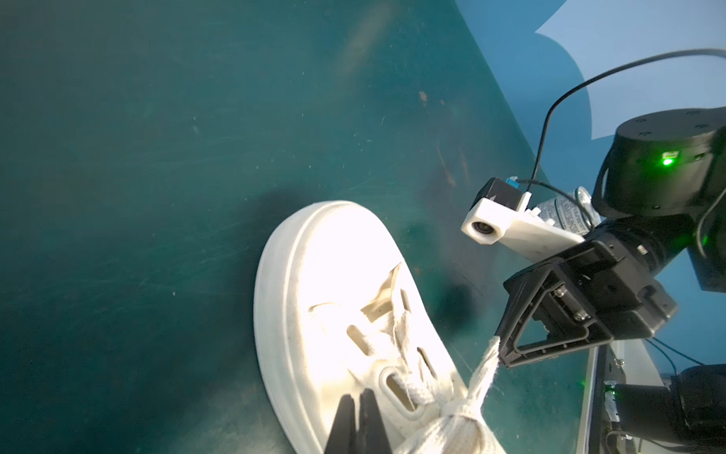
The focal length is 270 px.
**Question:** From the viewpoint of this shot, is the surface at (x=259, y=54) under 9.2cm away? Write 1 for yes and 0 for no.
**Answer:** 0

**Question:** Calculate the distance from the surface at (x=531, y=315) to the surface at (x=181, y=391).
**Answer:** Around 237mm

